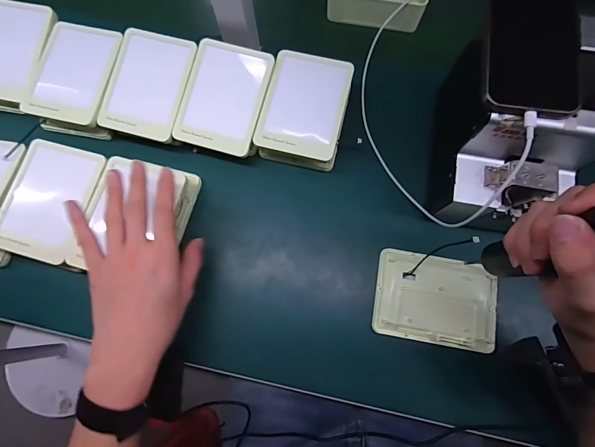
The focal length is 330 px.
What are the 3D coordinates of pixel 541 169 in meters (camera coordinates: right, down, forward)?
(0.235, -0.052, 0.316)

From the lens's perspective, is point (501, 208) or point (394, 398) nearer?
point (501, 208)

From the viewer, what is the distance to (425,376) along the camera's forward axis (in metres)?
0.38

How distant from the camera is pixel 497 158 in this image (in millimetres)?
347

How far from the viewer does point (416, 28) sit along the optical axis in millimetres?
489

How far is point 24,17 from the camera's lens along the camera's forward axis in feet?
1.47

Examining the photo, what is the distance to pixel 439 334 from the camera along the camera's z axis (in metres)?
0.36

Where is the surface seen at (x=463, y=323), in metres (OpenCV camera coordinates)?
(0.185, 0.112, 0.368)

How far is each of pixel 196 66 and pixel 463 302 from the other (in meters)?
0.43

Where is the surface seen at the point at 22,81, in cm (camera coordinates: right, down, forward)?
(-36.7, -18.9, 43.8)

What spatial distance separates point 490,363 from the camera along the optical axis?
14.40 inches

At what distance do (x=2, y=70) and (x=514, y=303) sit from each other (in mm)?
719

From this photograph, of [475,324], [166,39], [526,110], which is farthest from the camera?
[166,39]

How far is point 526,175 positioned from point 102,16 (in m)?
0.73

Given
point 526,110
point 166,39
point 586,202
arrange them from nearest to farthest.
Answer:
1. point 586,202
2. point 526,110
3. point 166,39

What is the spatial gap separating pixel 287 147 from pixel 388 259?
18.2 cm

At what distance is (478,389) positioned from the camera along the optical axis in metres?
0.37

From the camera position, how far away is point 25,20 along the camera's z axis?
44.9cm

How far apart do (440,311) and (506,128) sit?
0.20 metres

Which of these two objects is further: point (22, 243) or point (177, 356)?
point (22, 243)

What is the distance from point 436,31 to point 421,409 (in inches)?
19.41

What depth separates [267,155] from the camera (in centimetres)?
43.4

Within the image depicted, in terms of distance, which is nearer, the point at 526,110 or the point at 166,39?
the point at 526,110
